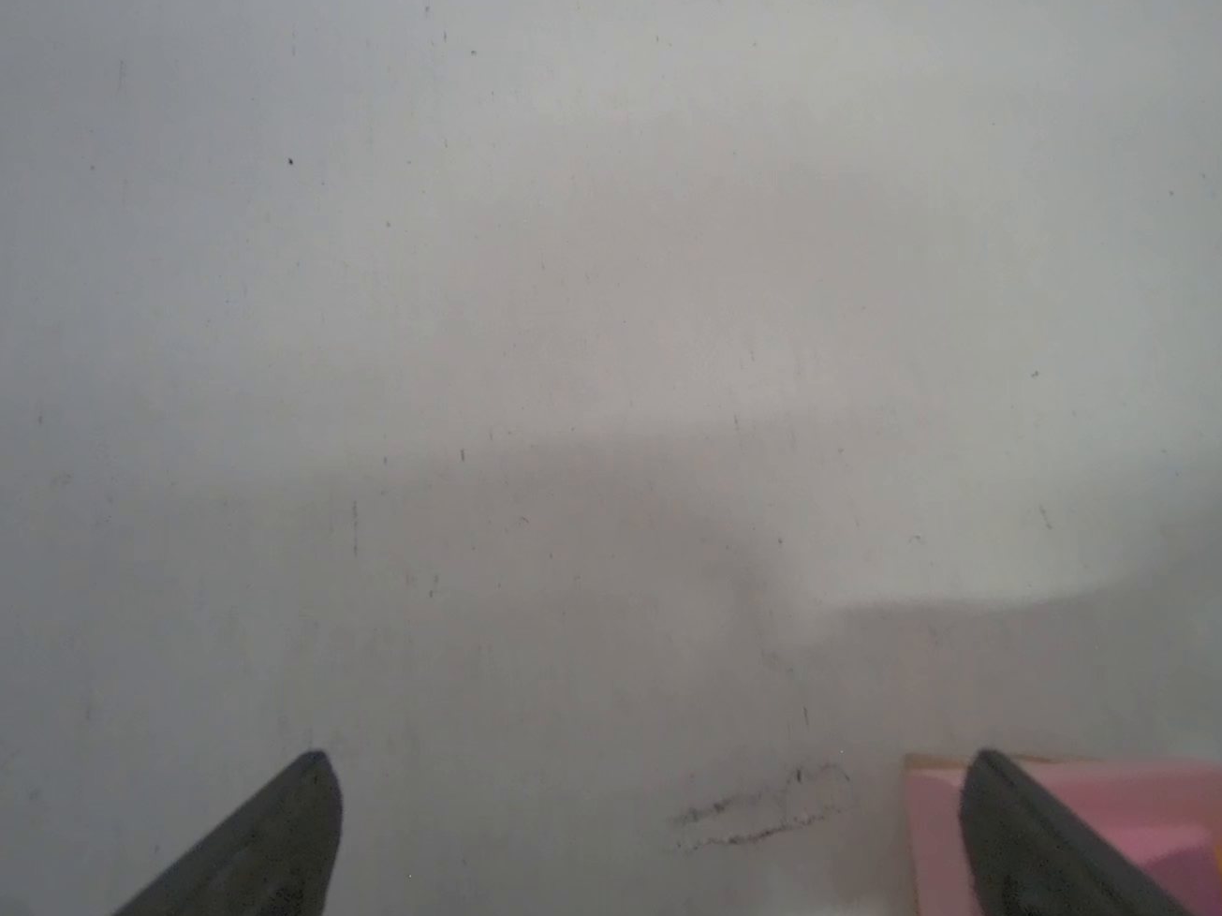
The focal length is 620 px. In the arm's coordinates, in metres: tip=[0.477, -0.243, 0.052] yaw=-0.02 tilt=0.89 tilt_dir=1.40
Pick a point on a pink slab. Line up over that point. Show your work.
Pink slab: at (934, 823)
Going straight down, the gripper lands at: (602, 769)
Offset right in the picture ≈ 0.060 m
Offset up in the picture ≈ -0.009 m
Picture right, in the arm's axes = (cos(yaw), sin(yaw)) = (cos(-0.02), sin(-0.02)) = (1.000, -0.020)
Picture up, in the arm's axes = (-sin(yaw), cos(yaw)) = (0.020, 1.000)
Move = offset right × picture right + offset up × picture up = 0.060 × (1.000, -0.020) + (-0.009) × (0.020, 1.000) = (0.060, -0.010) m
New position = tip + move = (0.477, -0.243) + (0.060, -0.010) = (0.537, -0.253) m
Distance to move = √(0.060² + (-0.010)²) = 0.061 m
Lined up to begin with (within 0.02 m)? 0.061 ≥ 0.02, so no
